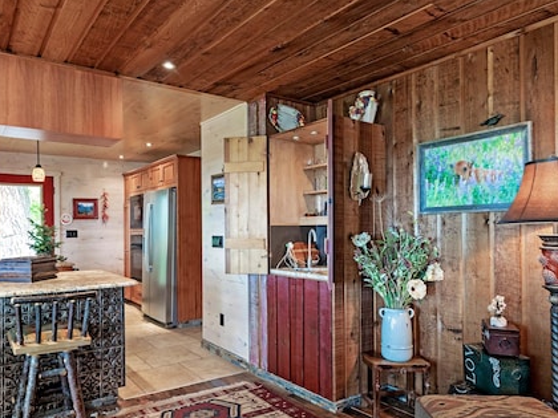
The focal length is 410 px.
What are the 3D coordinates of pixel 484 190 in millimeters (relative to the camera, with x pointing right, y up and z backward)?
(1267, 108, -2669)

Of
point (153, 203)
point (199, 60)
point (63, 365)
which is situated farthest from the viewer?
point (153, 203)

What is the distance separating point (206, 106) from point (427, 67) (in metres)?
1.98

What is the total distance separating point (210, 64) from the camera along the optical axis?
2.96 m

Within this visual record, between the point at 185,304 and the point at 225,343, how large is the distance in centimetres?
144

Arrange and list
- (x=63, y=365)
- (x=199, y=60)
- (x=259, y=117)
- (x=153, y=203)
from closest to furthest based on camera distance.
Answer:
1. (x=63, y=365)
2. (x=199, y=60)
3. (x=259, y=117)
4. (x=153, y=203)

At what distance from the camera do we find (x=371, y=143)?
3210mm

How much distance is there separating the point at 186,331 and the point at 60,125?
3191mm

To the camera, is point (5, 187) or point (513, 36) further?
point (5, 187)

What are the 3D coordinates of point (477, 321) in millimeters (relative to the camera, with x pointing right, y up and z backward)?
(1272, -736, -2703)

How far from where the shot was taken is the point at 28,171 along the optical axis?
604 cm

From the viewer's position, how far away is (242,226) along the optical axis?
358 centimetres

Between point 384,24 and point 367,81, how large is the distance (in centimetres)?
90

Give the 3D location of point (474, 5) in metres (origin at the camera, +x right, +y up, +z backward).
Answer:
(1.03, 1.08, -2.35)

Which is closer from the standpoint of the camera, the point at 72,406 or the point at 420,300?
the point at 72,406

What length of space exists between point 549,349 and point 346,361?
122 centimetres

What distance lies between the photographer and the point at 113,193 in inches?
271

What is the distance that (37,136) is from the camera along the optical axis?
2835 mm

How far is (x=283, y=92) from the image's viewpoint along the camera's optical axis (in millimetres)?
3628

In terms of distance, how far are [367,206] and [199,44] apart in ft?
5.50

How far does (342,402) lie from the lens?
288 cm

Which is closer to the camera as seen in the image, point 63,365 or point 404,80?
point 63,365

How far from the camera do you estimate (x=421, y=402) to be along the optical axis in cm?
192
